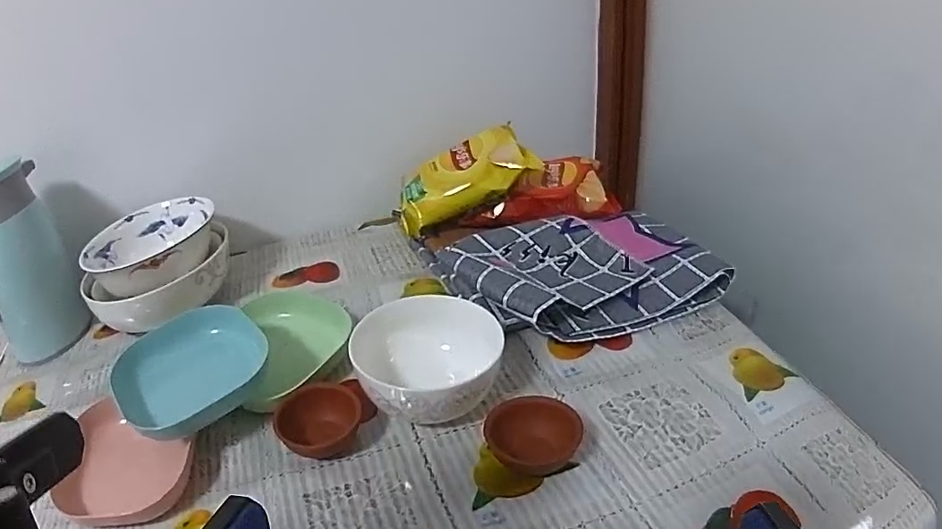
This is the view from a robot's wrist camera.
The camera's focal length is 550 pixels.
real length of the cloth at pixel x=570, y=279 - 283 millimetres
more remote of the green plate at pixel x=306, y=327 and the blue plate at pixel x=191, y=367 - the green plate
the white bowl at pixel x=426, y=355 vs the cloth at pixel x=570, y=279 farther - the cloth
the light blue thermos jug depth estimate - 475 millimetres
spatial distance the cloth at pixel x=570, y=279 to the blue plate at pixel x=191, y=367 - 371 millimetres
